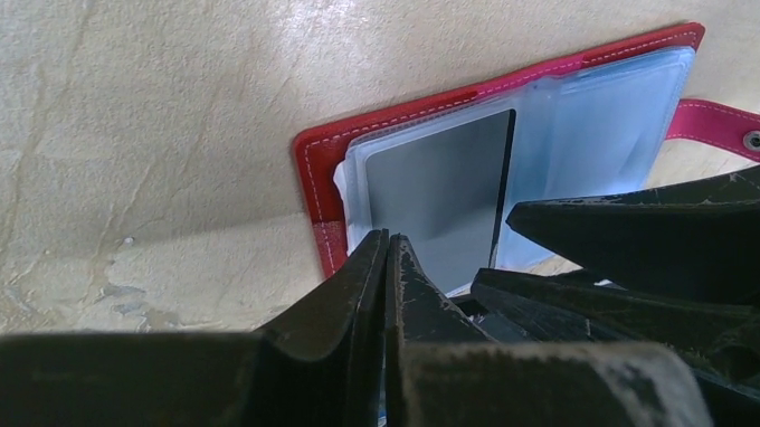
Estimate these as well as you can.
Determine which of the card holder at [596, 107] and the grey card at [437, 174] is farther from the gripper's fingertips and name it.
(A) the card holder (B) the grey card
A
Taking the red cover at [714, 124] as the reference point, is the card holder at [596, 107] to the right or to the left in the picture?
(A) left (B) right
A
